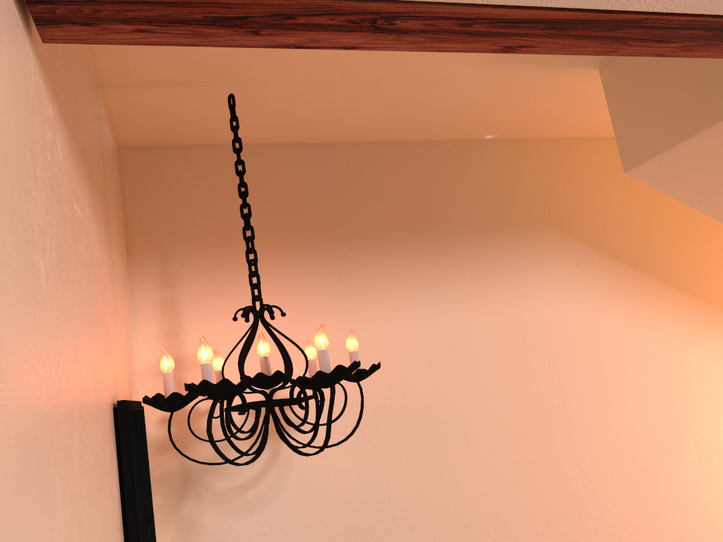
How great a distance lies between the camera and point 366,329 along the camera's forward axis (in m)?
2.19

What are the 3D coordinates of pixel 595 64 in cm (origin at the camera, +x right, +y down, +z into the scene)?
(74, -74, 199)

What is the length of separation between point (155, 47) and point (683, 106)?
140cm

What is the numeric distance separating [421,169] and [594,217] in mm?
746

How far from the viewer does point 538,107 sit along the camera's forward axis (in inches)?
88.9

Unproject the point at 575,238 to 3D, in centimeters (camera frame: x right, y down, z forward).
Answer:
(85, -23, 249)

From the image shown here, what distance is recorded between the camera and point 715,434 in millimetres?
2472

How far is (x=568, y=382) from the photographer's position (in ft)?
7.72

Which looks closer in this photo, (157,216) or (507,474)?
(157,216)

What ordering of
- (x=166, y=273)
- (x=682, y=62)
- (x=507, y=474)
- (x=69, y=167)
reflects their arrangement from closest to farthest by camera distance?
(x=69, y=167) → (x=682, y=62) → (x=166, y=273) → (x=507, y=474)

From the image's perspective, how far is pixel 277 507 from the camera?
2.02 m

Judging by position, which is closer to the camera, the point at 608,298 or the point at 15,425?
the point at 15,425

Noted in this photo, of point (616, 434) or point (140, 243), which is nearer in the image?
point (140, 243)

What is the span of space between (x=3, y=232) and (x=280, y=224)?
158cm

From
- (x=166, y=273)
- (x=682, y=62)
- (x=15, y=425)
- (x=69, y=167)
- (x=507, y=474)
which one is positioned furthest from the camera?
(x=507, y=474)

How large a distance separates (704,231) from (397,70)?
1.62 metres

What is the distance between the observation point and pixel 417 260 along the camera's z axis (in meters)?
2.30

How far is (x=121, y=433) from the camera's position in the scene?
1.32 meters

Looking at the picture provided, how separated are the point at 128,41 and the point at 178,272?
1.21m

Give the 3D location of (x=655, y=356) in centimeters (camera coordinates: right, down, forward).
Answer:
(116, 24, 247)

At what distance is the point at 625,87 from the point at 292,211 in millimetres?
1144

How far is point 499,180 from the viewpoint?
246cm

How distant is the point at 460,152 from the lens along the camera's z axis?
8.03 ft
